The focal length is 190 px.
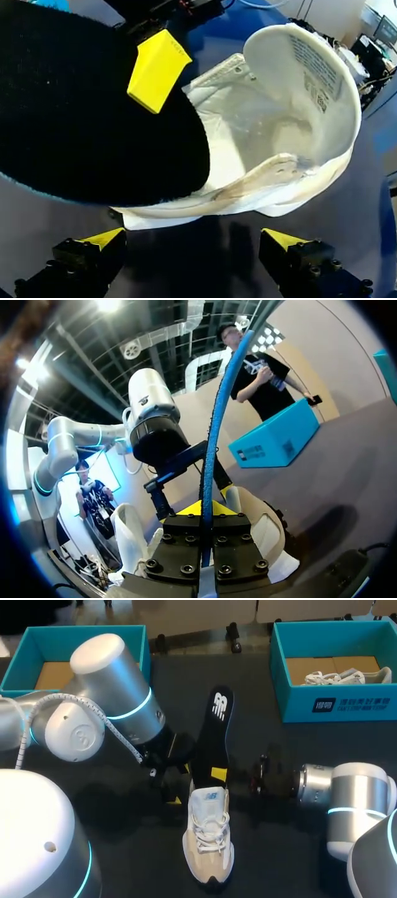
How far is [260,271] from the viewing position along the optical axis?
0.520ft

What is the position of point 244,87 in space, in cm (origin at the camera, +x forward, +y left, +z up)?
(12.9, -3.4, 4.5)

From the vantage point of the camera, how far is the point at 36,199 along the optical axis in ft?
0.553

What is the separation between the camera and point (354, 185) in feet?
0.672

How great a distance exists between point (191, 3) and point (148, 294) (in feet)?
0.861

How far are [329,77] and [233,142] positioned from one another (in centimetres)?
11.8

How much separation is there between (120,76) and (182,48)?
3.9cm

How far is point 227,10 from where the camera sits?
37.7 cm

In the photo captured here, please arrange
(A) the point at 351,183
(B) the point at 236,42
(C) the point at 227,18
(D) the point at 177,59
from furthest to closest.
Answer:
1. (C) the point at 227,18
2. (B) the point at 236,42
3. (A) the point at 351,183
4. (D) the point at 177,59

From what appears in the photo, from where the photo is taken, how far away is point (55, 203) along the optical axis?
0.170 metres

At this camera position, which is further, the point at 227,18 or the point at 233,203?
the point at 227,18

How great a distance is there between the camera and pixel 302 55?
0.074 metres

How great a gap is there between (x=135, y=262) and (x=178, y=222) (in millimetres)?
63

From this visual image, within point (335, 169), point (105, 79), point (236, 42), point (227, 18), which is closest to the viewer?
point (105, 79)

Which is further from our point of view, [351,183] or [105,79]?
[351,183]

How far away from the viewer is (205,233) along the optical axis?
0.174 metres

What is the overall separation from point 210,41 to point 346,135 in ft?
0.999

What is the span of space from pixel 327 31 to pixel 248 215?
9.078 ft

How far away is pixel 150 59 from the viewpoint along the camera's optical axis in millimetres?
79

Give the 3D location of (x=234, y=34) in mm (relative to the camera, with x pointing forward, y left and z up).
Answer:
(322, -73, 233)

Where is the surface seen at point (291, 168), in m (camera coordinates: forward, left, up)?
(0.093, -0.051, -0.010)

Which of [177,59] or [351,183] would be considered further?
[351,183]

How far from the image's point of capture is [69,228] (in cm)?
16.1
